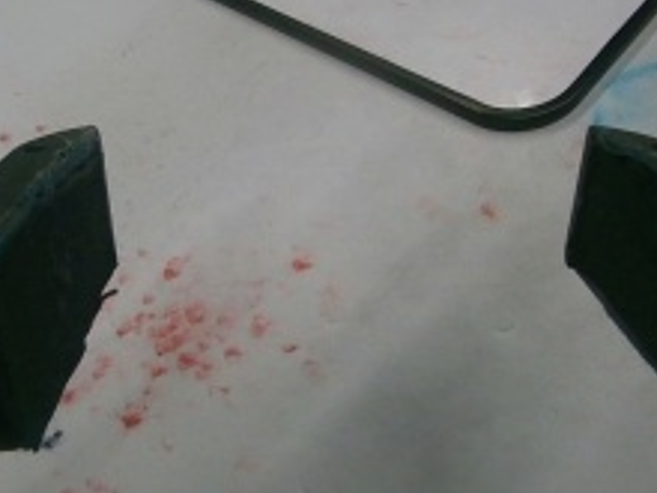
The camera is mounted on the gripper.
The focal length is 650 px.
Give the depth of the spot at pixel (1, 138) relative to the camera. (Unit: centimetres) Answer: It's about 19.6 centimetres away.
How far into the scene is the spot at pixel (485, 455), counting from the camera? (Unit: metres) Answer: 0.125 metres or so.
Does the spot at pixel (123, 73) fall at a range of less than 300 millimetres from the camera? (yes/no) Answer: yes
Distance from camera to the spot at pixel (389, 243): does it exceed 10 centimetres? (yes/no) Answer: yes
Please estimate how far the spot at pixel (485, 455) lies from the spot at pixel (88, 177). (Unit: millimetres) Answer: Close to 87 millimetres.
